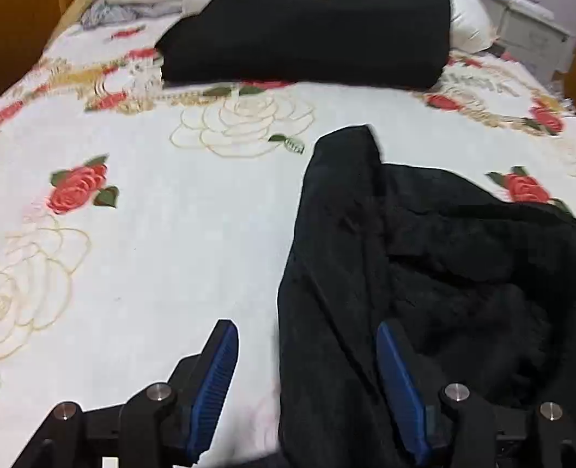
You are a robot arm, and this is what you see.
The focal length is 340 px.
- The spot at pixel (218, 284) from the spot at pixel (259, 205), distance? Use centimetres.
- 9.6 centimetres
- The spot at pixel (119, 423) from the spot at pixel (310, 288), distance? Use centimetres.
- 13.0 centimetres
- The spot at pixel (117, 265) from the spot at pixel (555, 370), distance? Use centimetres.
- 36.1 centimetres
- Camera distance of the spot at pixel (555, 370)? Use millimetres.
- 156 millimetres
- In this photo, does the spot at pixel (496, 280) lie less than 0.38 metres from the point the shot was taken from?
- Yes
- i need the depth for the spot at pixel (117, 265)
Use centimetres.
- 27.9 centimetres
